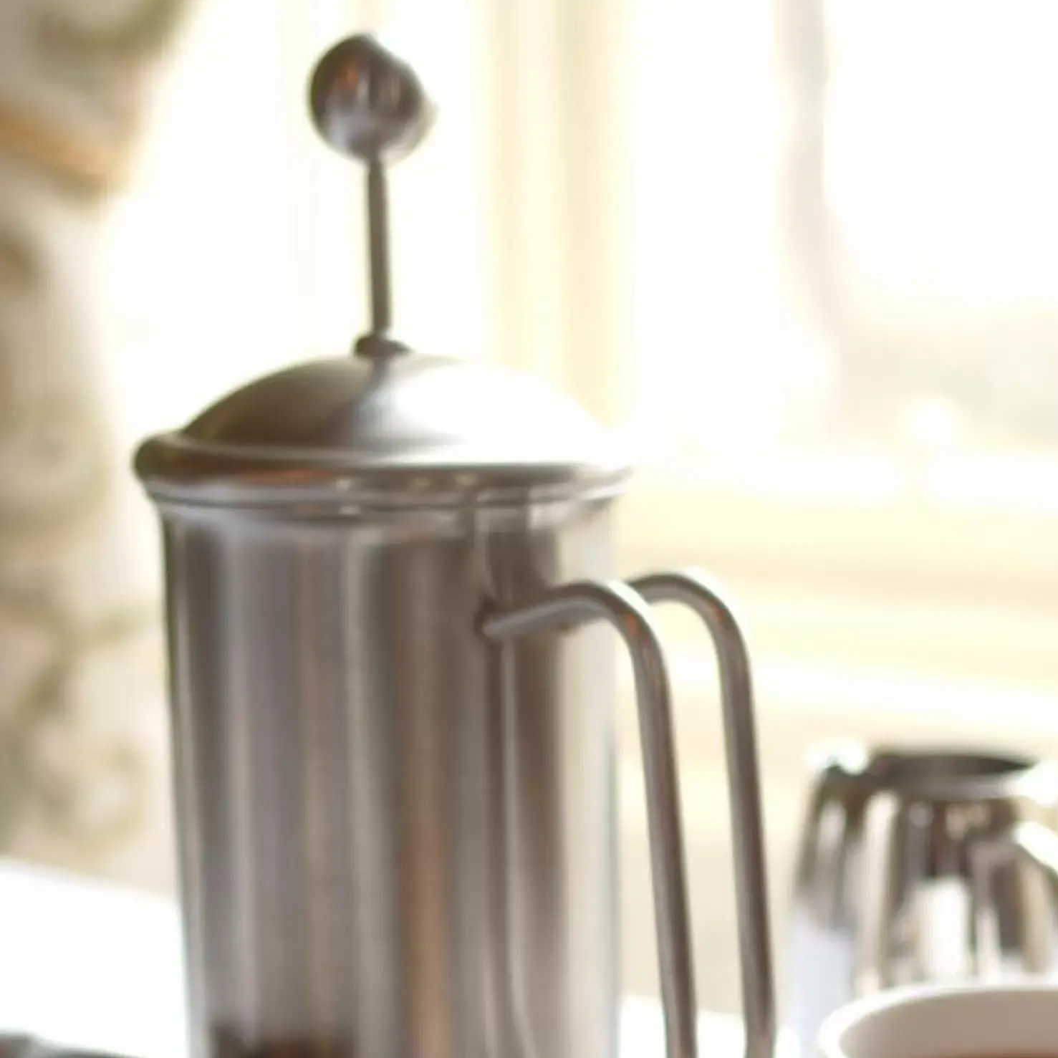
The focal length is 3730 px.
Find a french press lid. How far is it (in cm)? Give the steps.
Location: (381, 379)
Opposite edges: (347, 39), (394, 499)
Span in the image = sqrt((394 - 347)^2 + (499 - 39)^2) = 462 px
True span: about 8.5 cm
Distance from the camera = focal length * true span / span in the image = 3730 * 8.5 / 462 = 68.6 cm
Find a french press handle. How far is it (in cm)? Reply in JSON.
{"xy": [662, 877], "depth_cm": 70.8}
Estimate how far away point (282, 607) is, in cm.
68.6
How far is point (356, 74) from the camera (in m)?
0.707
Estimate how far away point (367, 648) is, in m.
0.686
